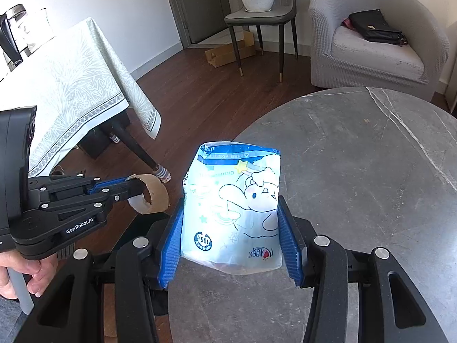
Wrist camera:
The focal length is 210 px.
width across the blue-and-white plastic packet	1.9 inches.
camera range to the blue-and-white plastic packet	4.0 inches.
